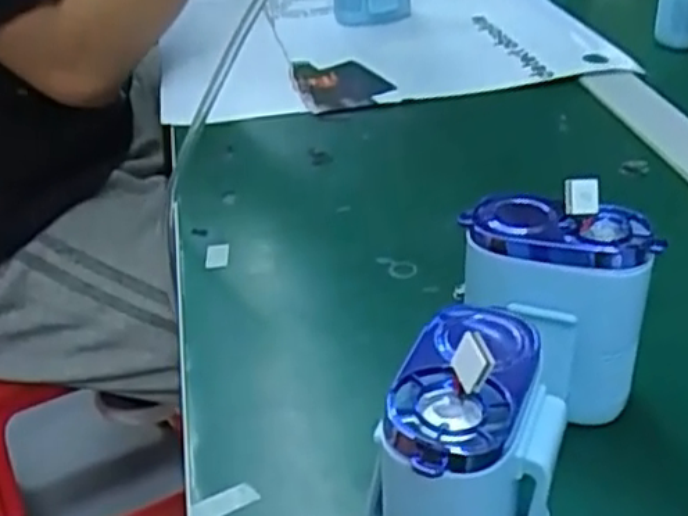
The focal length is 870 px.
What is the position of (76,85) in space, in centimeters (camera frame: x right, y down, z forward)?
(-19.8, -12.8, 65.7)

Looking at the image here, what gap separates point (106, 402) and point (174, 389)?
36.7 centimetres

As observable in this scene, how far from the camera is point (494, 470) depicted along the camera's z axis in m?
0.233

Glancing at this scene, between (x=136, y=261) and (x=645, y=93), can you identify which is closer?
(x=645, y=93)

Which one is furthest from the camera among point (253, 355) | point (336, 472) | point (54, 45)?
point (54, 45)

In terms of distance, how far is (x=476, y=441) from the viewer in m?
0.233

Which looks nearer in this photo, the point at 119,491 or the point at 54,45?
the point at 54,45

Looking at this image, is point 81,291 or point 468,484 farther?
point 81,291

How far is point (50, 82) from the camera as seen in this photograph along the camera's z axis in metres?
0.644

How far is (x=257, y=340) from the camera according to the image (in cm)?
39.9

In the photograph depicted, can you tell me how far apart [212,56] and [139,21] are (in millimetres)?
145

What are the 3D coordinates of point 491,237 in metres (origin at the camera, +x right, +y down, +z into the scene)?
(0.054, -0.007, 0.320)

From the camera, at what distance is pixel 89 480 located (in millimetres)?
1361

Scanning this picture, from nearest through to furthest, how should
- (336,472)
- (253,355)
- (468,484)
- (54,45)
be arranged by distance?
(468,484) → (336,472) → (253,355) → (54,45)

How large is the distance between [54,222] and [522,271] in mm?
549

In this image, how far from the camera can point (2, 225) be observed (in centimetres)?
73.7

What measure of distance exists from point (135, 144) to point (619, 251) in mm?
674

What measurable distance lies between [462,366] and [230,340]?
182mm

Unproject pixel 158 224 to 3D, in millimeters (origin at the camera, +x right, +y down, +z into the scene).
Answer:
(-160, -29, 760)

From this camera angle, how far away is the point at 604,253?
1.002 feet

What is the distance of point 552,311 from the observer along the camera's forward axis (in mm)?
309

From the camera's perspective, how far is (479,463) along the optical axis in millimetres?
230
